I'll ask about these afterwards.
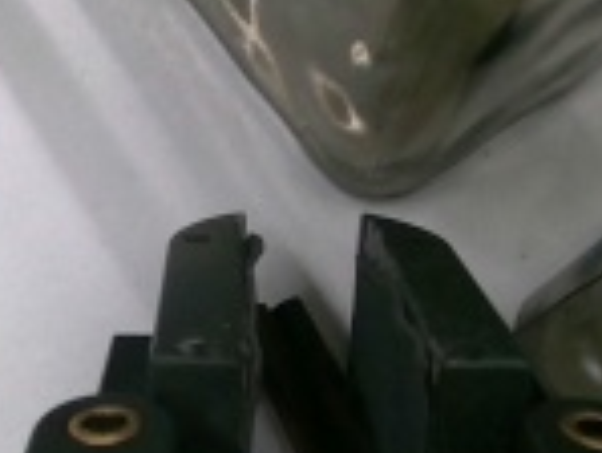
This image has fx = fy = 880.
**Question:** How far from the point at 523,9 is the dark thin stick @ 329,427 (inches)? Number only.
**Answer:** 2.0

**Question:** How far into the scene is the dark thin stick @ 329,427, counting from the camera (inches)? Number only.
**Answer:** 4.0

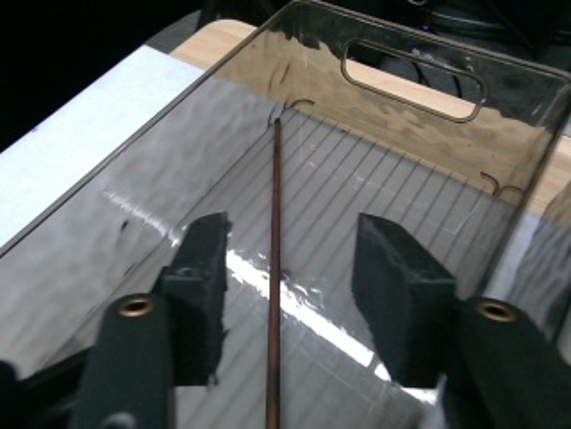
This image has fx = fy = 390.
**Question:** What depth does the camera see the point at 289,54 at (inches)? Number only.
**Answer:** 10.1

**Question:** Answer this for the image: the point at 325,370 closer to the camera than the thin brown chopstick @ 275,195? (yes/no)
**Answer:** yes

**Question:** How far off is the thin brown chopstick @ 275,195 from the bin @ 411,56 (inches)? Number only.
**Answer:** 4.3

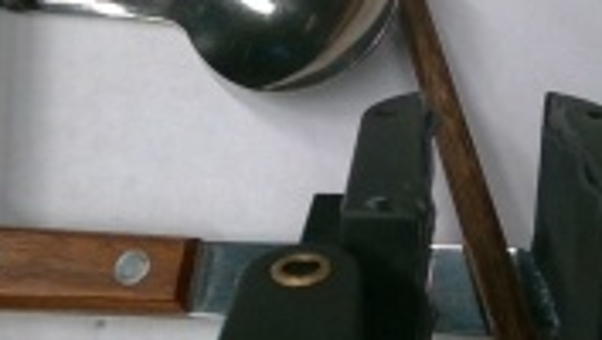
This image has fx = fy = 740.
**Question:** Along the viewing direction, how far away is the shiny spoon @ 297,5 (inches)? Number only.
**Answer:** 5.3

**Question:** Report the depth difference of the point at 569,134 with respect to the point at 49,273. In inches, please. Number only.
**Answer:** -2.0

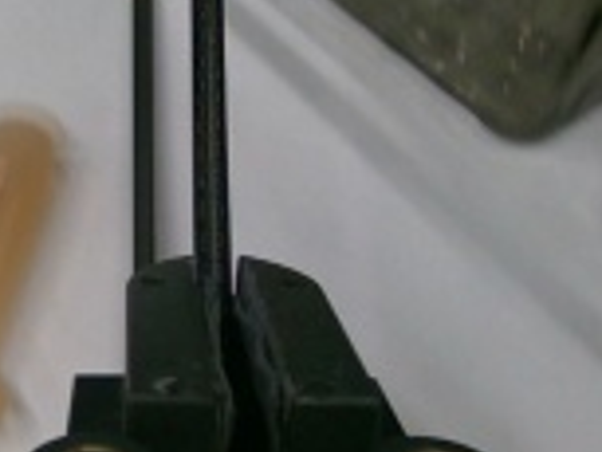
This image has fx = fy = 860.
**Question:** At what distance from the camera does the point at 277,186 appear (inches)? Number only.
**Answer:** 8.4

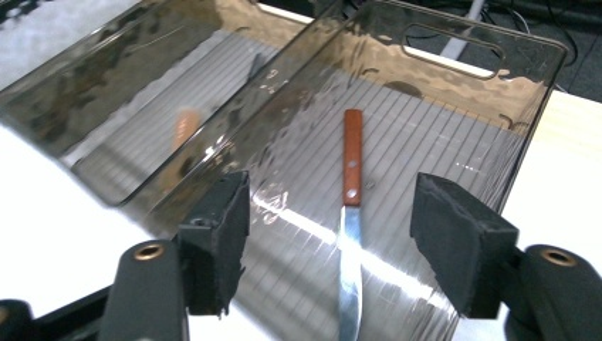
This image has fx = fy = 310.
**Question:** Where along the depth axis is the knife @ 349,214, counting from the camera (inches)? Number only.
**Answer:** 9.3

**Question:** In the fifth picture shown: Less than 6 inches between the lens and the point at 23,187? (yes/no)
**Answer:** no

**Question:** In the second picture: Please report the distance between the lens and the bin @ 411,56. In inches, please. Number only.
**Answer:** 8.7

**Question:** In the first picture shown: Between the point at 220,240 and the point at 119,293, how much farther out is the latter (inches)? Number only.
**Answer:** 0.9

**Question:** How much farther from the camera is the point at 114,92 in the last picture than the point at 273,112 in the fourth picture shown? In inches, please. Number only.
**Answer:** 2.8

